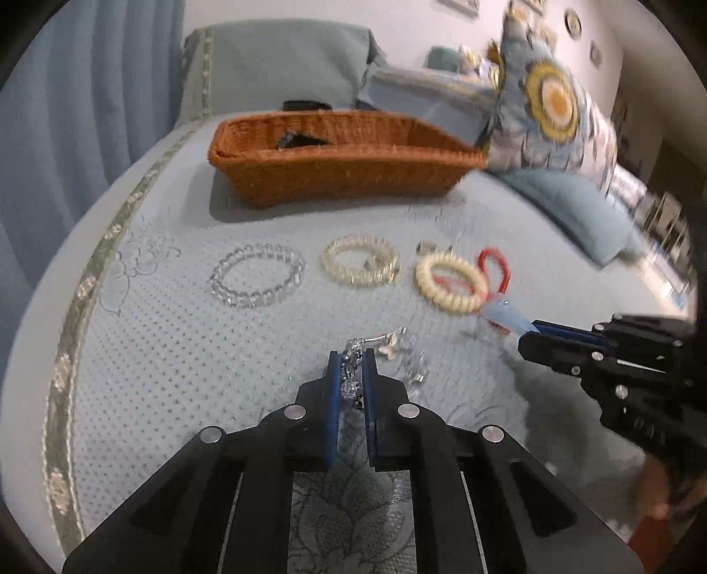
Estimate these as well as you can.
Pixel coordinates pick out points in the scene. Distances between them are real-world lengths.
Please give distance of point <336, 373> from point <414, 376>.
5.2 cm

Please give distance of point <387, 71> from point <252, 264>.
105.8 cm

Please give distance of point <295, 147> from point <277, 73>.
92.9 cm

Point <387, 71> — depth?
79.3 cm

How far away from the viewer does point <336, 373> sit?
10.3 cm

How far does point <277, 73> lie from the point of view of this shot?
78.4 cm

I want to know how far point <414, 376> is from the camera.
13.5 cm

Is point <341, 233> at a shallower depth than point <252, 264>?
no

